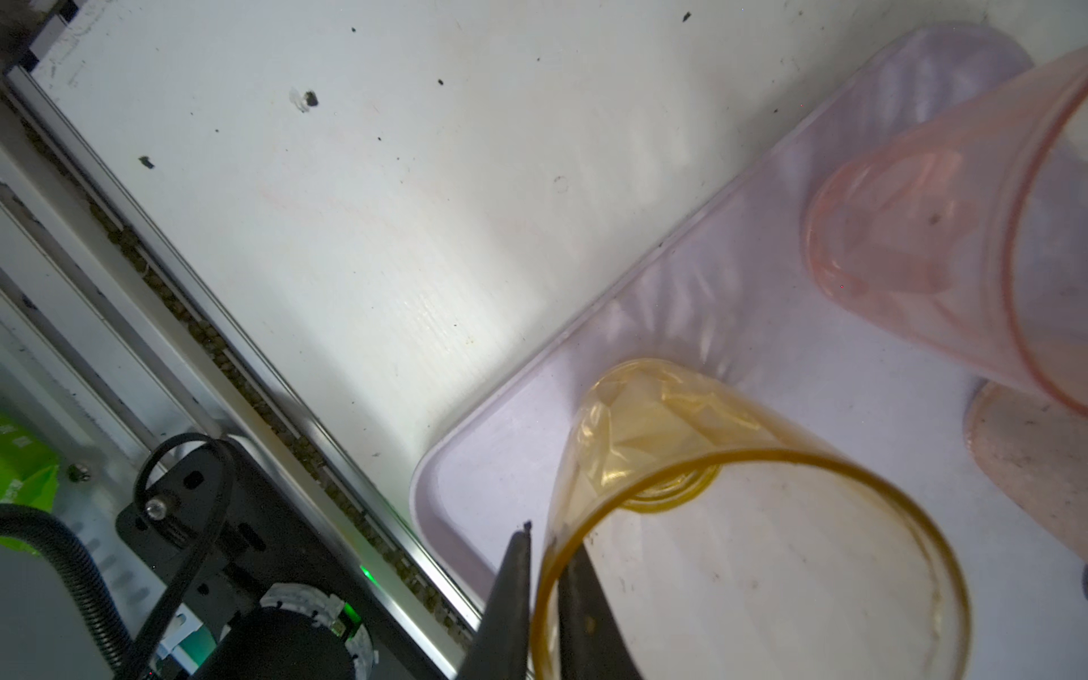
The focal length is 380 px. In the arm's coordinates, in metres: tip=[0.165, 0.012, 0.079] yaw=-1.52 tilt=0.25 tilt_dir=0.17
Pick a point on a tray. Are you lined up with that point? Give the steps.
Tray: at (719, 305)
Where the gripper would land: (543, 420)
Error right in the image ≈ 0.069 m
Error up in the image ≈ 0.047 m
Image right, in the arm's axes = (cos(yaw), sin(yaw)) = (cos(-1.52), sin(-1.52)) = (0.051, -0.999)
Image up, in the arm's axes = (-sin(yaw), cos(yaw)) = (0.999, 0.051)
Move = error right × image right + error up × image up = 0.069 × (0.051, -0.999) + 0.047 × (0.999, 0.051) = (0.050, -0.067) m
New position = tip + move = (0.165, 0.012) + (0.050, -0.067) = (0.215, -0.055) m
Length of the move = √(0.050² + (-0.067)²) = 0.084 m
Lined up (within 0.02 m)? 0.084 ≥ 0.02, so no
